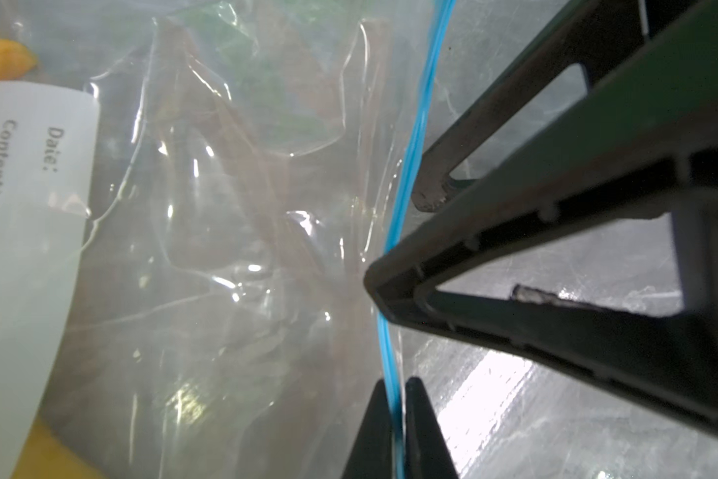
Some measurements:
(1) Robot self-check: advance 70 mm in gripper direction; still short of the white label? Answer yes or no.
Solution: No.
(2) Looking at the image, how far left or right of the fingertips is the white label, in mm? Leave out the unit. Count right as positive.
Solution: -118
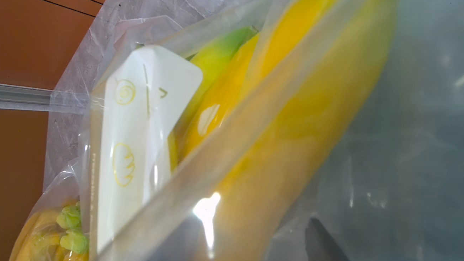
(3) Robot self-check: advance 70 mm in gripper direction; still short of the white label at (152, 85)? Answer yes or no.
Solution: No.
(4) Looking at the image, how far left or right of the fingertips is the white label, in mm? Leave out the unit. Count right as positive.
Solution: -46
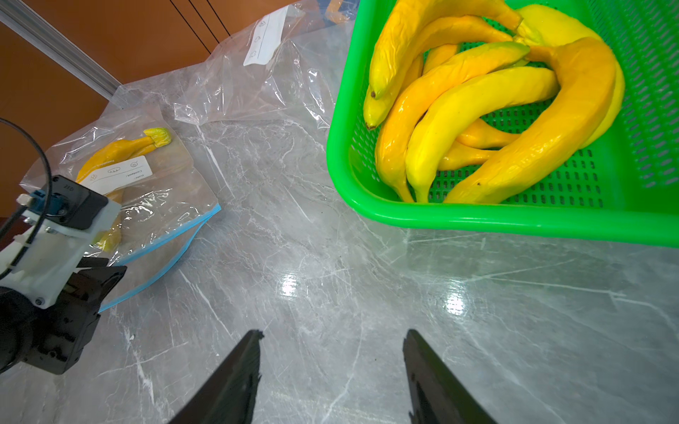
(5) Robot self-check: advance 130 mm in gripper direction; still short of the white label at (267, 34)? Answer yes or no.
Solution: Yes.
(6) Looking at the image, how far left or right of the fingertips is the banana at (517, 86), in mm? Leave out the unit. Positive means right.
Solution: +161
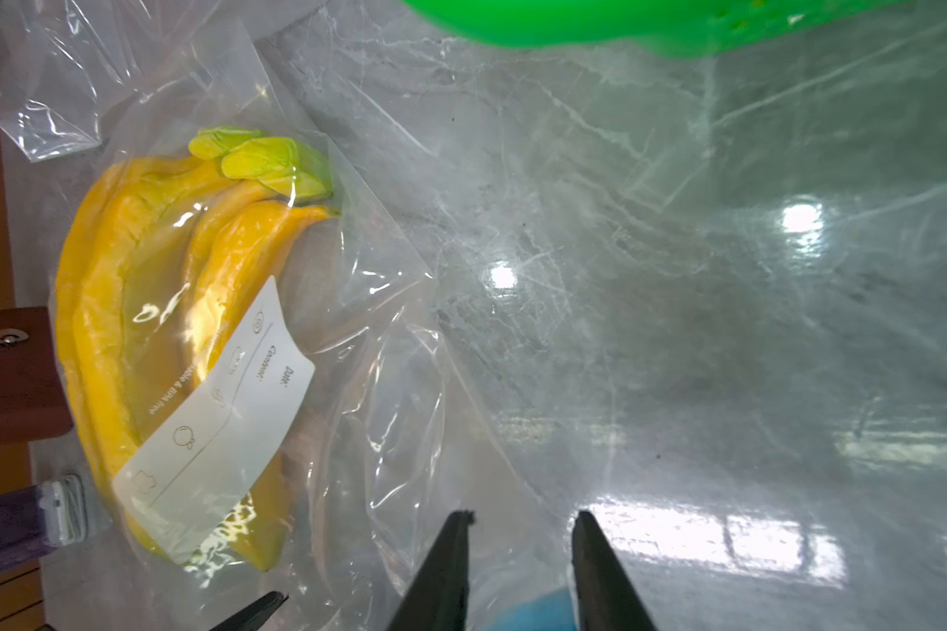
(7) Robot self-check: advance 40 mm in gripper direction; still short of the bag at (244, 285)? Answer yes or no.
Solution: Yes.
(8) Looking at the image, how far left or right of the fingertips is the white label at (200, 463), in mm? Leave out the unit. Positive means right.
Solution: -146
